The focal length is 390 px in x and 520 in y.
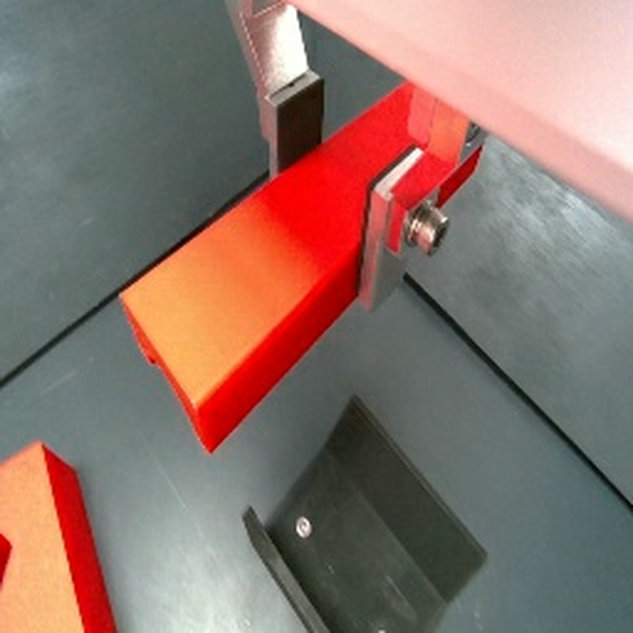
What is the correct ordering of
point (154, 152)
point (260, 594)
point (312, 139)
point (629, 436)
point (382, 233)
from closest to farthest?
point (382, 233) < point (312, 139) < point (260, 594) < point (629, 436) < point (154, 152)

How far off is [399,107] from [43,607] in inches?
10.60

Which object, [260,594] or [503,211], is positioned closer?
[260,594]

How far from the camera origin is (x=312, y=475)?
296mm

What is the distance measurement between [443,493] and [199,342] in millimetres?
260

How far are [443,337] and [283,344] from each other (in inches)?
11.04

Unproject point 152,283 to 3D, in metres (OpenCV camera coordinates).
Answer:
(-0.046, -0.008, 0.114)

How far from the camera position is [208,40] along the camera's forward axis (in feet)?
1.218

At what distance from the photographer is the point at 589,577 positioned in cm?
28.4

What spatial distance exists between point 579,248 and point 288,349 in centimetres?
30.0

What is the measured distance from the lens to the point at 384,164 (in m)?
0.140

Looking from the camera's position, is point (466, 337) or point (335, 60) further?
point (335, 60)

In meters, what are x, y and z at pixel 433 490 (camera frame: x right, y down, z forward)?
(0.086, 0.089, 0.267)

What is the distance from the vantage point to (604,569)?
11.27 inches

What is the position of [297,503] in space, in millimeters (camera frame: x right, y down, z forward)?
(-8, 103, 288)

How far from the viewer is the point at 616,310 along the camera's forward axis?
30.0 centimetres

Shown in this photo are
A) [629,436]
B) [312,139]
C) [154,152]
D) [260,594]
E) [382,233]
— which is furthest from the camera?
[154,152]

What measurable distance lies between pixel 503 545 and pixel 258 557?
0.183 m

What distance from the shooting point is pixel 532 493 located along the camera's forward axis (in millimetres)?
306

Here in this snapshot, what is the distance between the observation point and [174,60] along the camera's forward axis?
35.6cm

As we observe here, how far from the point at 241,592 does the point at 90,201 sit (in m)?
0.268

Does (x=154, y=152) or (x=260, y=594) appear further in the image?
(x=154, y=152)

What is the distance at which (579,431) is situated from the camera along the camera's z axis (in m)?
0.313
